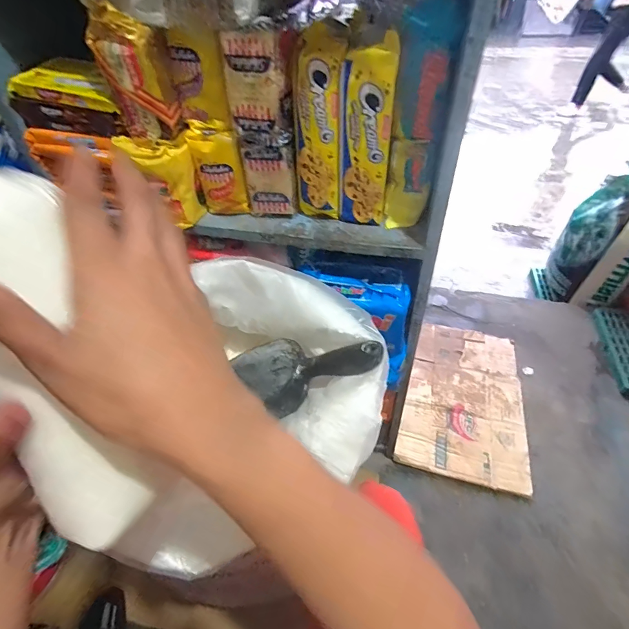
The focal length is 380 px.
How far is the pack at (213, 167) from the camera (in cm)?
48.4
